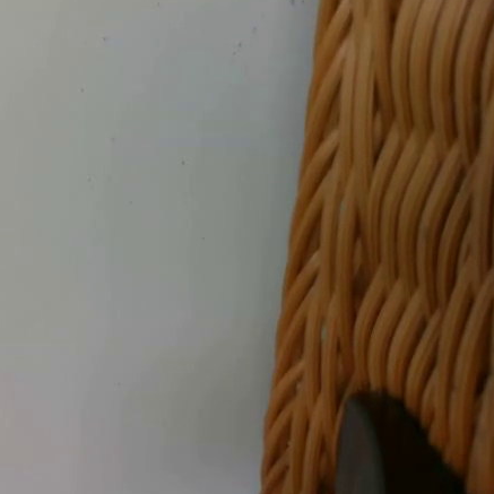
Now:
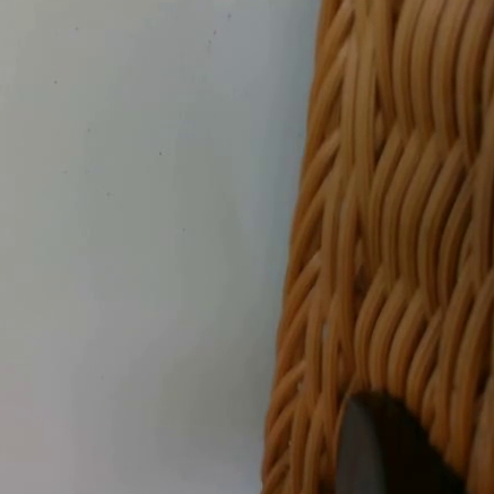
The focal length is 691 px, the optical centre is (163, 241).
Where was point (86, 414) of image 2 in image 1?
[84, 410]
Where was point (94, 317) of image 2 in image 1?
[93, 313]
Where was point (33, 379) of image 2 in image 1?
[32, 374]
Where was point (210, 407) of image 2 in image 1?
[208, 404]
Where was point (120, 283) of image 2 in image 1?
[119, 279]
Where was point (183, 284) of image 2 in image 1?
[182, 281]
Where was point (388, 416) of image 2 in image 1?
on the gripper
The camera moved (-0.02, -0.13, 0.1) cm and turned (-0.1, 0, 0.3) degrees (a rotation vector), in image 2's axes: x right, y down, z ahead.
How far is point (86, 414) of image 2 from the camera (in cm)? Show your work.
In image 1: (84, 410)
Lens distortion: small
Without the rotation = (84, 410) rotated by (0.1, 0, -0.3) degrees = (85, 409)
Shift in y = 409 - 414 = -5 px, too small to triangulate
Depth by eye: about 24.5 cm
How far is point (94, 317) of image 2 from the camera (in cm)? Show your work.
In image 1: (93, 313)
Lens distortion: small
Without the rotation = (93, 313) rotated by (0.1, 0, -0.3) degrees = (93, 312)
Shift in y = 312 - 317 = -5 px, too small to triangulate
Depth by eye: about 24.0 cm
